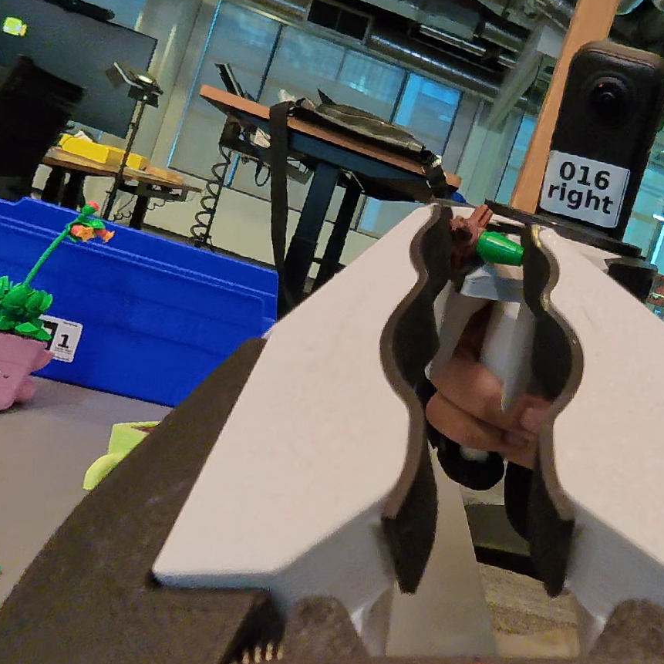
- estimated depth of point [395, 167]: 176.1 centimetres
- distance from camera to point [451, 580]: 36.8 centimetres
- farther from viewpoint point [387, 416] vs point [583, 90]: point [583, 90]
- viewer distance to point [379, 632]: 30.0 centimetres
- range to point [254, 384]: 9.4 centimetres
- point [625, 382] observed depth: 8.1 centimetres
